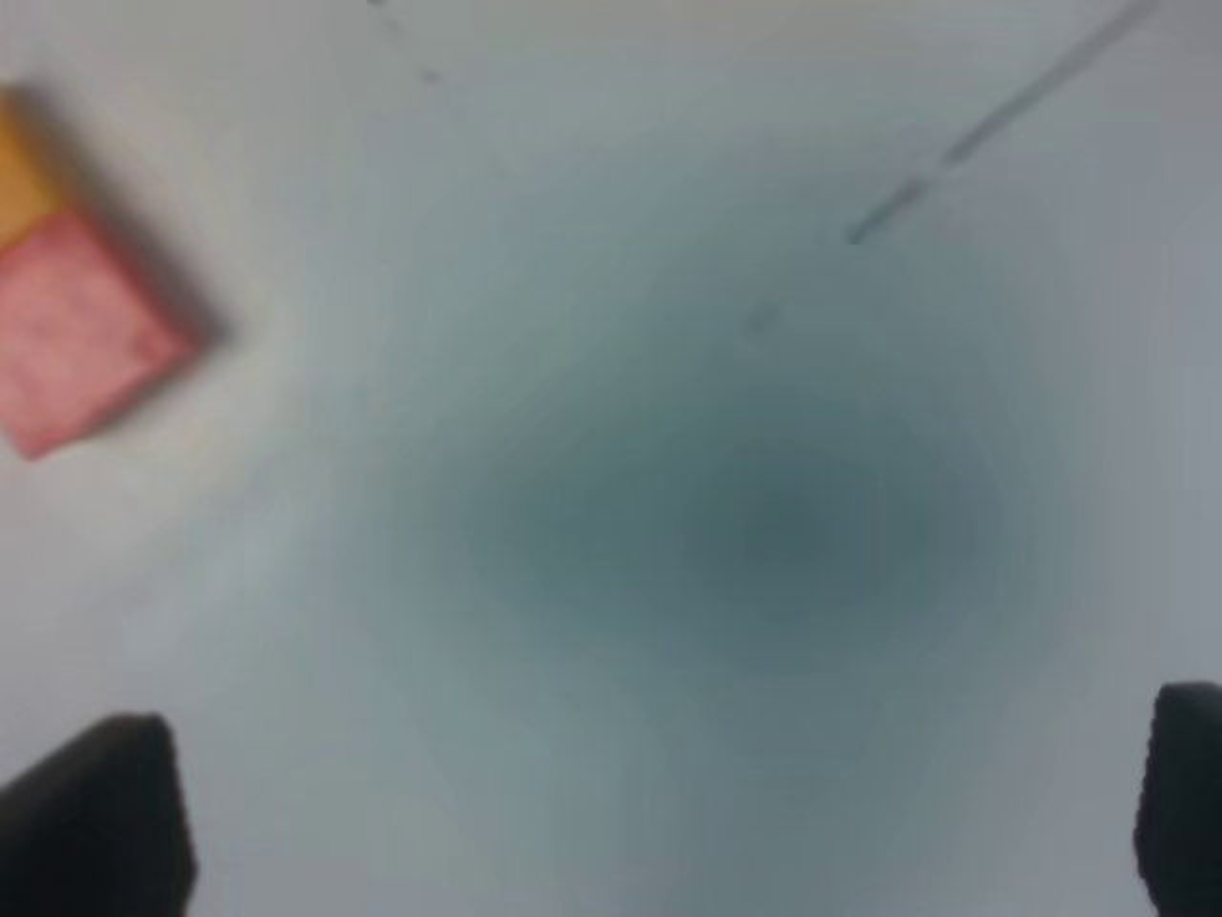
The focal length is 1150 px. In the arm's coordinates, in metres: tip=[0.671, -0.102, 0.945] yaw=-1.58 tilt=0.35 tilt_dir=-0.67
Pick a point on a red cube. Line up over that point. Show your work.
Red cube: at (86, 335)
Where the gripper would land: (470, 509)
Gap right in the image ≈ -0.084 m
Gap up in the image ≈ 0.044 m
Image right, in the arm's axes = (cos(yaw), sin(yaw)) = (cos(-1.58), sin(-1.58)) = (-0.009, -1.000)
Image up, in the arm's axes = (-sin(yaw), cos(yaw)) = (1.000, -0.009)
Move = gap right × image right + gap up × image up = -0.084 × (-0.009, -1.000) + 0.044 × (1.000, -0.009) = (0.045, 0.084) m
New position = tip + move = (0.671, -0.102) + (0.045, 0.084) = (0.716, -0.018) m
Distance to move = √(0.045² + 0.084²) = 0.095 m
Lined up before moving (within 0.02 m)? 0.095 ≥ 0.02, so no
